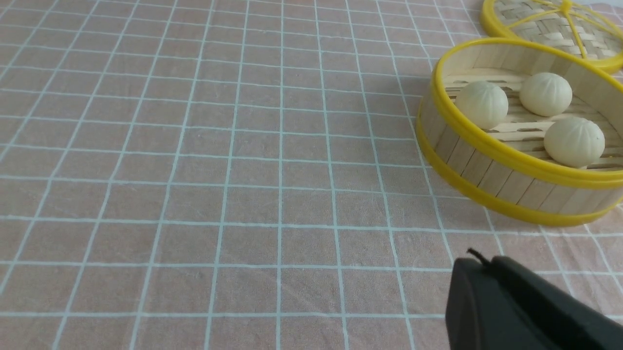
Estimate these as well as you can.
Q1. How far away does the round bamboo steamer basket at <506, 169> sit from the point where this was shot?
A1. approx. 381mm

